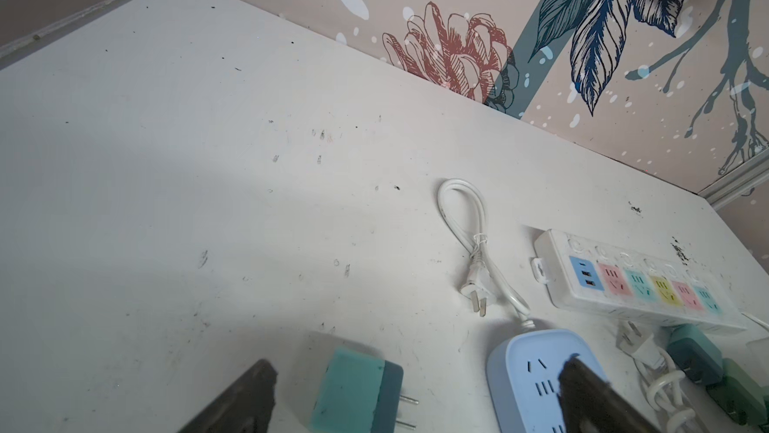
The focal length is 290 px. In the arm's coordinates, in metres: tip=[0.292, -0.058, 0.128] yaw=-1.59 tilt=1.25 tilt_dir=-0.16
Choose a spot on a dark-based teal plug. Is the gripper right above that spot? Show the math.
Dark-based teal plug: pixel (355, 408)
Spot straight below the gripper: (345, 425)
Gap right in the image: about 0.004 m
Gap up in the image: about 0.007 m
Image right, in the arm's axes = (cos(yaw), sin(yaw)) = (cos(-1.59), sin(-1.59)) = (-0.019, -1.000)
Image up, in the arm's axes = (-sin(yaw), cos(yaw)) = (1.000, -0.019)
Move = gap right * image right + gap up * image up = 0.004 * (-0.019, -1.000) + 0.007 * (1.000, -0.019) = (0.007, -0.004) m
Target = tip + move = (0.292, -0.058) + (0.007, -0.004) = (0.299, -0.062) m
Distance to move = sqrt(0.007^2 + (-0.004)^2) = 0.008 m
Lined up (within 0.02 m)? 0.008 < 0.02, so yes
